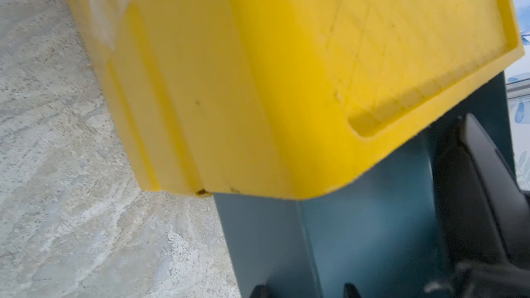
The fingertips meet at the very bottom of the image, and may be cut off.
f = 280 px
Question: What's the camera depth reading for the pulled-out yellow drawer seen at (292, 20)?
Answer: 0.053 m

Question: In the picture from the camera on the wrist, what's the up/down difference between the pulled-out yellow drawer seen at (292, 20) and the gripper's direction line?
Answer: up: 0.083 m

